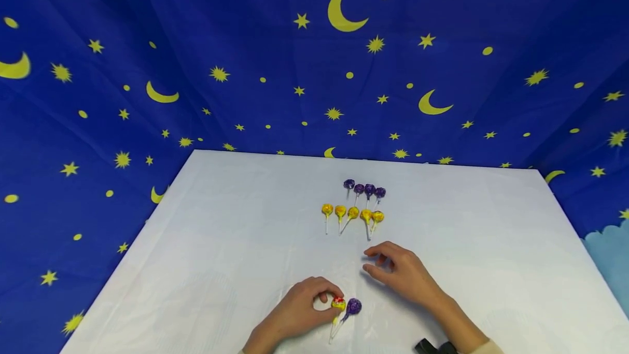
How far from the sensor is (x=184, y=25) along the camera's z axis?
43.7 cm

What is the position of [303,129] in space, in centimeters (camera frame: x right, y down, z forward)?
(-2.9, -14.0, 64.0)

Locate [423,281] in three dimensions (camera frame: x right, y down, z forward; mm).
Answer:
(183, 195, 414)

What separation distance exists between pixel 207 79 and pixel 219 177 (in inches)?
11.53

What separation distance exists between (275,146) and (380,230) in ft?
1.26

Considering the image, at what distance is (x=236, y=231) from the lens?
1.941 feet

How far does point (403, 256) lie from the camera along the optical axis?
43.8 centimetres

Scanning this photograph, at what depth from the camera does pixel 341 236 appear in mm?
566

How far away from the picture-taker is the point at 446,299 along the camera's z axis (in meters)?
0.41

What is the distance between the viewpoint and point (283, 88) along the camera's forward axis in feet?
1.77

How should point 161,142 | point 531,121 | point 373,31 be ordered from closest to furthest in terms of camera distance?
point 373,31 < point 531,121 < point 161,142

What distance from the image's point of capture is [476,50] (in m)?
0.43

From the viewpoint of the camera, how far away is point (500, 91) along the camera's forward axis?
49.3 centimetres

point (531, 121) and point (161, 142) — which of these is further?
point (161, 142)

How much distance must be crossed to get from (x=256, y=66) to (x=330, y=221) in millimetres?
413

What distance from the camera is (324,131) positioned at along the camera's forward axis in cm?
64.5

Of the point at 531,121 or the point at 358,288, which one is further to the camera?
the point at 531,121

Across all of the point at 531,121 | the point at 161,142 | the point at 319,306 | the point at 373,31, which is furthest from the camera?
the point at 161,142

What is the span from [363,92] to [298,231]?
382mm

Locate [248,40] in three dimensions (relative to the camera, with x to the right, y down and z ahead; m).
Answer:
(-0.123, -0.285, 0.454)

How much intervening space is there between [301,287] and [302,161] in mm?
400

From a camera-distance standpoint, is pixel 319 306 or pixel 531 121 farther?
pixel 531 121

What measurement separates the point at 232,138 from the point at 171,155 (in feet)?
0.58
